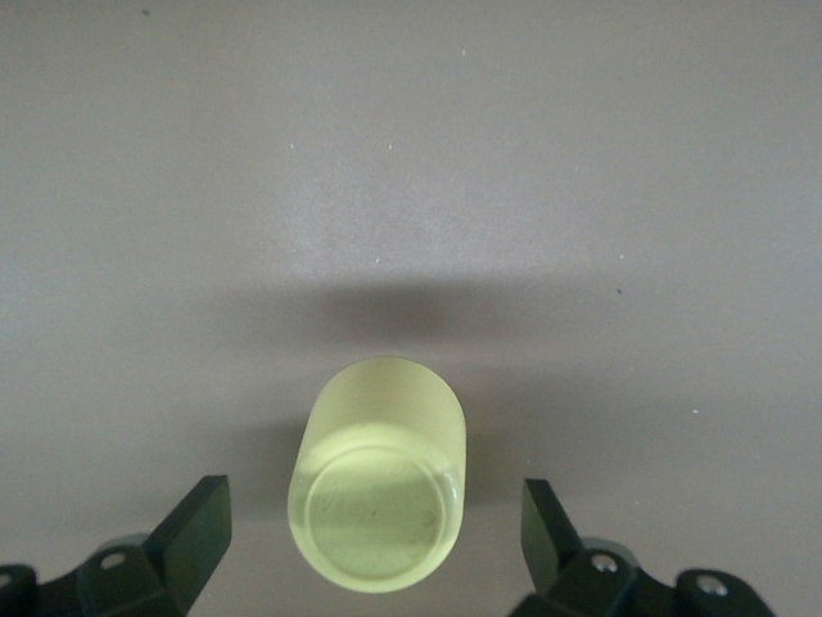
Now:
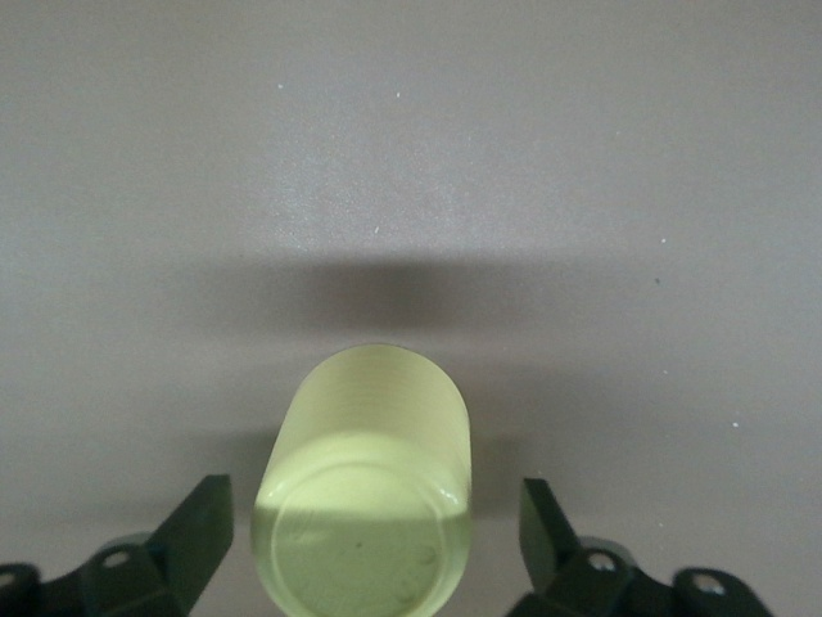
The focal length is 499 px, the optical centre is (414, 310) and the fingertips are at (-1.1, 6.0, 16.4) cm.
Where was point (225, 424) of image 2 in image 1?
[255, 428]
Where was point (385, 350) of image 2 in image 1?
[391, 361]
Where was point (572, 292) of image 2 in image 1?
[546, 304]
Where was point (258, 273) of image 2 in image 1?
[278, 300]
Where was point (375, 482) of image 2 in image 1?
[385, 462]
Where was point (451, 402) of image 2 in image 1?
[447, 402]
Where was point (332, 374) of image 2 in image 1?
[346, 382]
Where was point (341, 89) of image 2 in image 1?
[342, 145]
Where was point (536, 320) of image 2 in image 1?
[517, 330]
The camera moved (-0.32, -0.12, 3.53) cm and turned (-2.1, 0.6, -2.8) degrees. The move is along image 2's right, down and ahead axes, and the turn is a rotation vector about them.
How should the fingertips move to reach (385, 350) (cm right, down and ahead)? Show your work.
In image 1: (391, 361)
Lens distortion: small
With the camera's turn undone = (391, 361) rotated by (2.1, -0.6, 2.8) degrees = (384, 341)
Disparity in y = 341 − 350 = -9 px, too small to triangulate
Estimated depth ≈ 19.4 cm
Right of the camera = (x − centre x) × depth / focal length = (385 − 414) × 19.4 / 499 = -1.1 cm
Down from the camera = (y − centre y) × depth / focal length = (350 − 310) × 19.4 / 499 = 1.6 cm
Offset = (right, down, depth) − fingertips = (-1.1, 1.6, 19.4) − (-1.1, 6.0, 16.4) = (0.0, -4.4, 3.0) cm
Between the fingers? no
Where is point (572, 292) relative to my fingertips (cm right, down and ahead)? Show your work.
In image 1: (546, 304)
Lens distortion: small
With the camera's turn undone = (546, 304) rotated by (2.1, -0.6, 2.8) degrees = (541, 292)
Disparity in x = 541 − 572 = -31 px
Pixels from centre = 541 − 414 = 127 px
Depth = (focal length × move right − pixels from centre × move ahead) / disparity = (499 × (-0.32) − 127 × 3.53) / (-31) = (-159.68 − 448.31) / (-31) = -607.99 / (-31) = 19.6 cm
Right of the camera = (x − centre x) × depth / focal length = (572 − 414) × 19.6 / 499 = 6.2 cm
Down from the camera = (y − centre y) × depth / focal length = (292 − 310) × 19.6 / 499 = -0.7 cm
Offset = (right, down, depth) − fingertips = (6.2, -0.7, 19.6) − (-1.1, 6.0, 16.4) = (7.3, -6.7, 3.2) cm
Between the fingers? no
